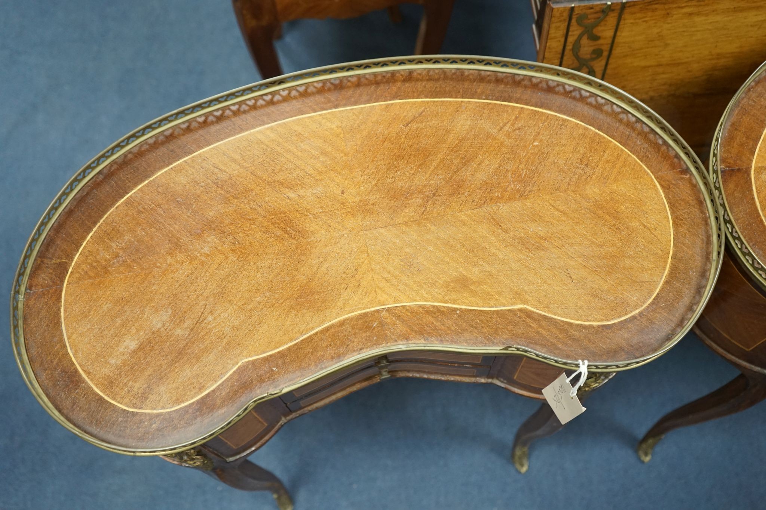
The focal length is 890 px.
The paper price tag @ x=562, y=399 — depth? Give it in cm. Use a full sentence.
From where the picture was taken, the paper price tag @ x=562, y=399 is about 77.0 centimeters away.
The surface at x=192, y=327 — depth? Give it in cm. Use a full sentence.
From where the picture was taken, the surface at x=192, y=327 is about 77.6 centimeters away.
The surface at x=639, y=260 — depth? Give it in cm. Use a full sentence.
From where the picture was taken, the surface at x=639, y=260 is about 78.2 centimeters away.
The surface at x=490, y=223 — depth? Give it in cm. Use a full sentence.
From where the picture was taken, the surface at x=490, y=223 is about 80.6 centimeters away.
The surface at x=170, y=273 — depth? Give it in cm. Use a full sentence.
From where the picture was taken, the surface at x=170, y=273 is about 79.9 centimeters away.
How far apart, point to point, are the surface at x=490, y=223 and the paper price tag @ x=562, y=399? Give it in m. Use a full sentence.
A straight line from the surface at x=490, y=223 to the paper price tag @ x=562, y=399 would be 0.169 meters long.
